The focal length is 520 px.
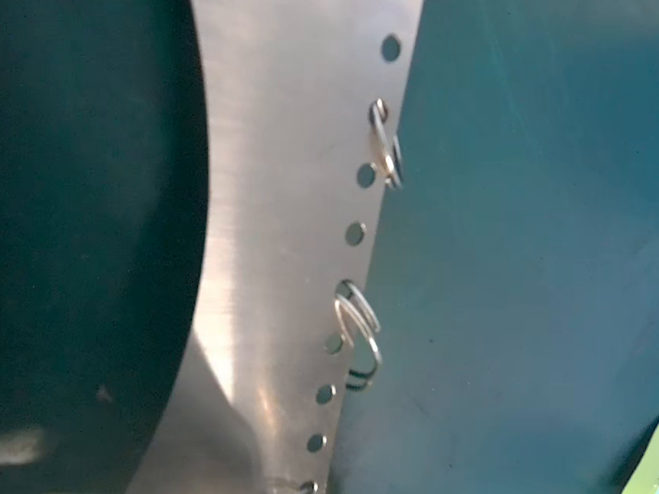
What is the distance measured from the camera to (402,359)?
15.3 cm

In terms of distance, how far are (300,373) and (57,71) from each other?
0.236 ft

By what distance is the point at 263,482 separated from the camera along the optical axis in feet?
0.375

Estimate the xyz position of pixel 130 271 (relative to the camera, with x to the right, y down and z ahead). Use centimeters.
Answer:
(-3.5, 0.4, 8.6)

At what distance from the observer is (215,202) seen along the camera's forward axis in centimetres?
8.7

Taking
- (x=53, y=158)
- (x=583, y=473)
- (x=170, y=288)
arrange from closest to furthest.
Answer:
(x=53, y=158) → (x=170, y=288) → (x=583, y=473)

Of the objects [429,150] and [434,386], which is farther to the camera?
[434,386]

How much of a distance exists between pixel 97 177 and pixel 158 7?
26 millimetres

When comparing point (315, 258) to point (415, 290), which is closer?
point (315, 258)

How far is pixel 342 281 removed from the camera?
0.111 meters

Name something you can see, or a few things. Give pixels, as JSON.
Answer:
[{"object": "keyring", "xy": [384, 148]}]

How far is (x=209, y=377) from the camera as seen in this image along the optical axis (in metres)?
0.097

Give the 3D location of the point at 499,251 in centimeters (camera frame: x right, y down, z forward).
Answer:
(5.1, 0.2, 16.5)

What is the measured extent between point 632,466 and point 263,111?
1.386 ft

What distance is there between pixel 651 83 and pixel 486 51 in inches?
3.70

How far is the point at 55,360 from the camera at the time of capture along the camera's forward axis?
82mm

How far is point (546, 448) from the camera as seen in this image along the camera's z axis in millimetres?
265

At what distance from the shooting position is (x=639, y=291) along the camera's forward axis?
26.3 cm
